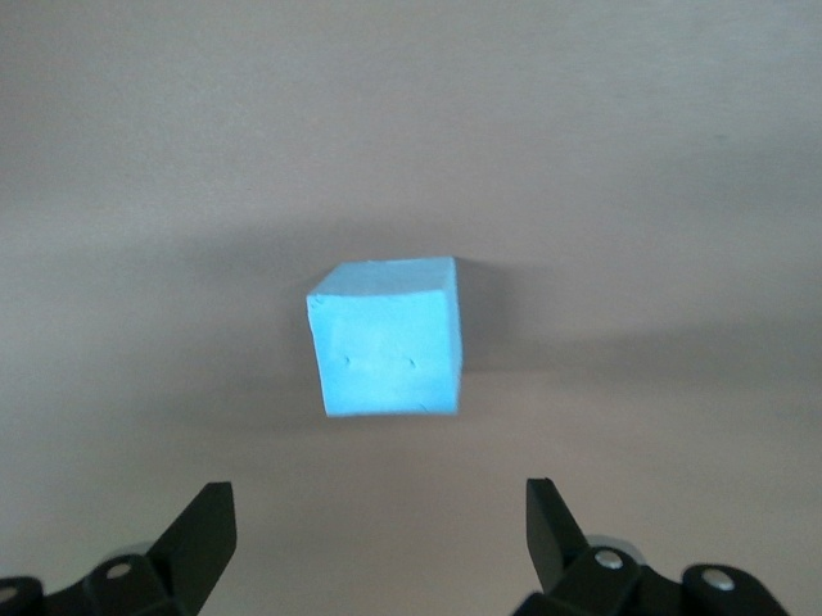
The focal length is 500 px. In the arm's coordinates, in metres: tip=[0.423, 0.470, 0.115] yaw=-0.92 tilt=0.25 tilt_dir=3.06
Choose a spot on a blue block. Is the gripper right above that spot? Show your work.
Blue block: at (383, 317)
Going straight down, the gripper lands at: (429, 352)
Offset right in the image ~ -0.005 m
Offset up in the image ~ 0.050 m
Image right, in the arm's axes = (cos(yaw), sin(yaw)) = (cos(-0.92), sin(-0.92)) = (0.606, -0.796)
Image up, in the arm's axes = (-sin(yaw), cos(yaw)) = (0.796, 0.606)
Move = offset right * image right + offset up * image up = -0.005 * (0.606, -0.796) + 0.050 * (0.796, 0.606) = (0.037, 0.034) m
Target = tip + move = (0.423, 0.470) + (0.037, 0.034) = (0.460, 0.504) m
Distance to move = sqrt(0.037**2 + 0.034**2) = 0.050 m
Lined up (within 0.02 m)? 0.050 >= 0.02, so no
